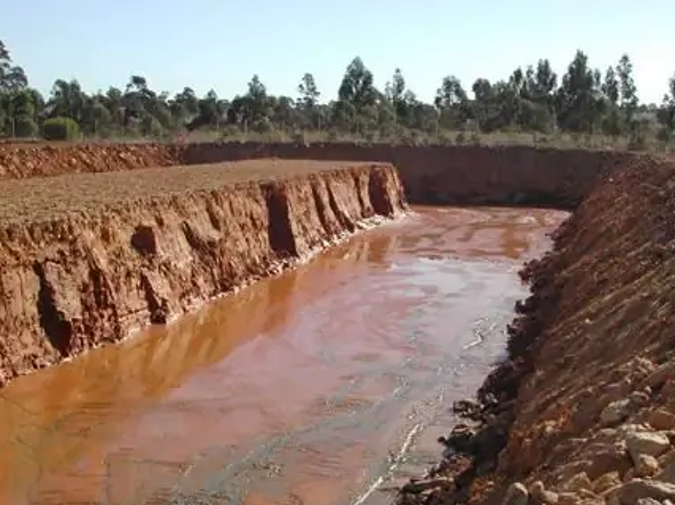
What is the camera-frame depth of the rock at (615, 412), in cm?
750.8
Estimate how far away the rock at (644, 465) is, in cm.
591.0
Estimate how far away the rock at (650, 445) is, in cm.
618.8
